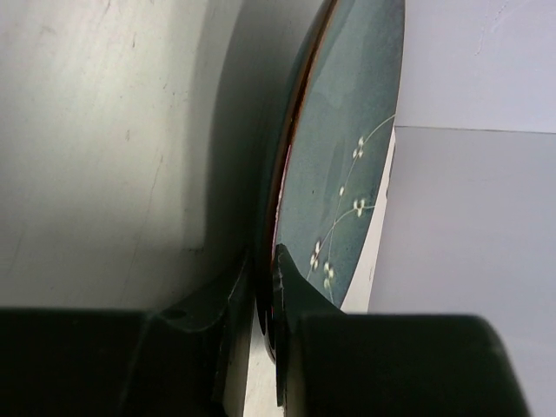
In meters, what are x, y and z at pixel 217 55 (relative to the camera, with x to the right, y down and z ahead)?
(-0.019, -0.050, 0.106)

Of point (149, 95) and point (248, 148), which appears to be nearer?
point (149, 95)

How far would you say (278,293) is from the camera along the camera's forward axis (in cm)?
9.7

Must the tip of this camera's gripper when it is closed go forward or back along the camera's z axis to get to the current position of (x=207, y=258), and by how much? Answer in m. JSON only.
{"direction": "back", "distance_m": 0.032}

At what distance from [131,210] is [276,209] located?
1.80 inches

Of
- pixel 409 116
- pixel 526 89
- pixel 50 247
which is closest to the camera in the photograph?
pixel 50 247

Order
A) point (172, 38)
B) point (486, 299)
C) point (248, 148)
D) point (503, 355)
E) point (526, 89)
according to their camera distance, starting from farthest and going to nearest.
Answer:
point (486, 299), point (526, 89), point (248, 148), point (172, 38), point (503, 355)

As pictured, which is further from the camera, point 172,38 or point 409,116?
point 409,116

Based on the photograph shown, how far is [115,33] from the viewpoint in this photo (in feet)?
0.239

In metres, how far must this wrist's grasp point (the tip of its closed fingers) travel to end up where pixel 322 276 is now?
0.089

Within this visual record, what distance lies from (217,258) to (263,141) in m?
0.052

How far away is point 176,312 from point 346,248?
193mm

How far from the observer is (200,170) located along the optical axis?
0.107m

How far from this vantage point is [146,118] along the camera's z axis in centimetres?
8.4

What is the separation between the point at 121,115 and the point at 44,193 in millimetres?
24

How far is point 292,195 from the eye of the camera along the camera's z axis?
0.163 meters

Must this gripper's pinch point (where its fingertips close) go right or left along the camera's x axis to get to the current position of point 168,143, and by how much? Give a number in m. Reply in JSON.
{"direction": "left", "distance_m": 0.024}

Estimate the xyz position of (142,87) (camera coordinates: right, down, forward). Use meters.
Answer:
(-0.033, -0.031, 0.082)

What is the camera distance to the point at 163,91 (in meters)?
0.088

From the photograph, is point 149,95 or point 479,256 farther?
point 479,256

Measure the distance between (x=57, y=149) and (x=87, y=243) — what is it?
0.021 m

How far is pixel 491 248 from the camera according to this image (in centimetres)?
62.1

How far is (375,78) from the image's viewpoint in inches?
8.66

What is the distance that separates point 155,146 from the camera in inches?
3.49

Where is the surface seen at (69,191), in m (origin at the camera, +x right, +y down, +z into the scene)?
(-0.043, -0.004, 0.069)

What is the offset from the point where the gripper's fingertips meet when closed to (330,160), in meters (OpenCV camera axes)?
(0.038, -0.049, 0.057)

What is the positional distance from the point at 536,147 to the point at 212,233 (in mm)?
726
